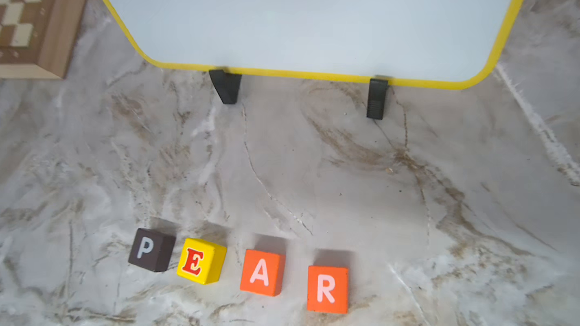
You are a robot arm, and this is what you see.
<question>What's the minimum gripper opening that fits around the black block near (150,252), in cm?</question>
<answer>Approximately 3 centimeters.</answer>
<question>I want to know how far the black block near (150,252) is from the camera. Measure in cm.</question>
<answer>Approximately 24 centimeters.</answer>
